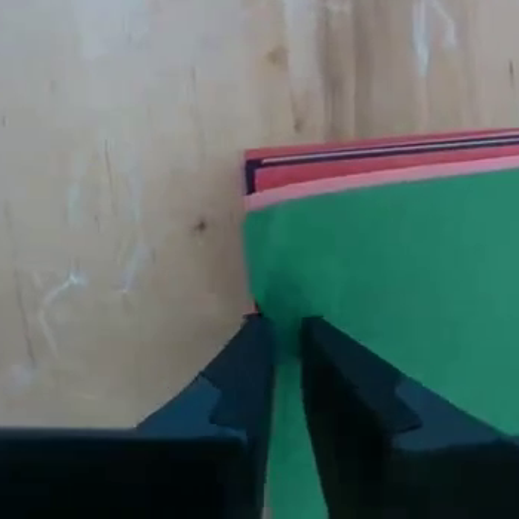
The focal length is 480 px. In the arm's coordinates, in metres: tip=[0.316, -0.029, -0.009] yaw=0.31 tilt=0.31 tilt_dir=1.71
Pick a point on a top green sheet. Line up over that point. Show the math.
Top green sheet: at (507, 283)
Spot straight below the gripper: (289, 340)
Offset right in the picture ≈ 0.050 m
Offset up in the picture ≈ 0.013 m
Picture right, in the arm's axes = (cos(yaw), sin(yaw)) = (cos(0.31), sin(0.31)) = (0.952, 0.305)
Picture up, in the arm's axes = (-sin(yaw), cos(yaw)) = (-0.305, 0.952)
Move = offset right * picture right + offset up * picture up = 0.050 * (0.952, 0.305) + 0.013 * (-0.305, 0.952) = (0.044, 0.028) m
New position = tip + move = (0.316, -0.029) + (0.044, 0.028) = (0.360, -0.001) m
Length of the move = sqrt(0.044^2 + 0.028^2) = 0.052 m
Lined up already (within 0.02 m)? 0.052 >= 0.02, so no
